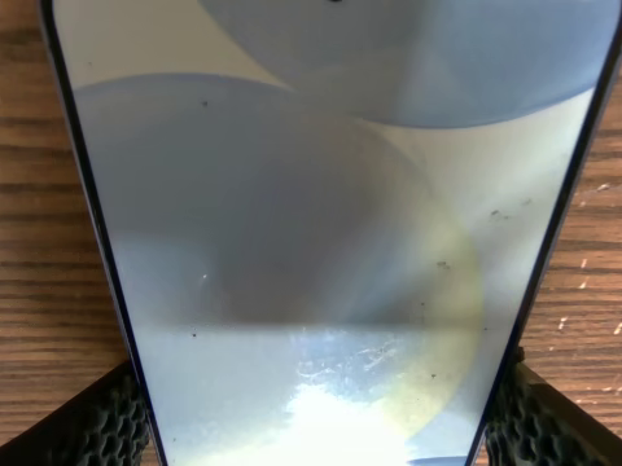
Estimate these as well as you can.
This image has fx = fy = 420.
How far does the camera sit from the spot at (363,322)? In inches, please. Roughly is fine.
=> 3 inches.
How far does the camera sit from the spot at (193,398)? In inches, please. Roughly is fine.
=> 3 inches.
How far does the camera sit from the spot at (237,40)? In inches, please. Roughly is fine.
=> 2 inches.
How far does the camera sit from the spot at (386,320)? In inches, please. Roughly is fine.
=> 3 inches.
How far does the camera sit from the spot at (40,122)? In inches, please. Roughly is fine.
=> 3 inches.
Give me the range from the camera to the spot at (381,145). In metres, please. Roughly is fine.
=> 0.06 metres.
